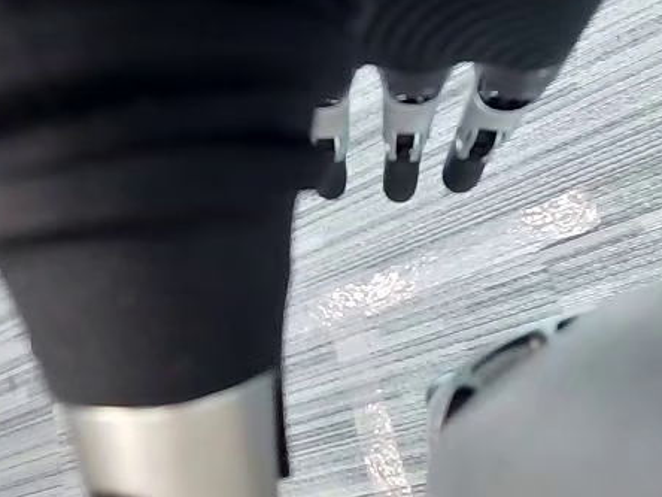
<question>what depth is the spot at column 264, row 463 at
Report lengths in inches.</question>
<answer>2.6</answer>
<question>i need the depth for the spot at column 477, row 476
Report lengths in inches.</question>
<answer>8.0</answer>
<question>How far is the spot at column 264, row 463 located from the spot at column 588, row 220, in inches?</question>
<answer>24.9</answer>
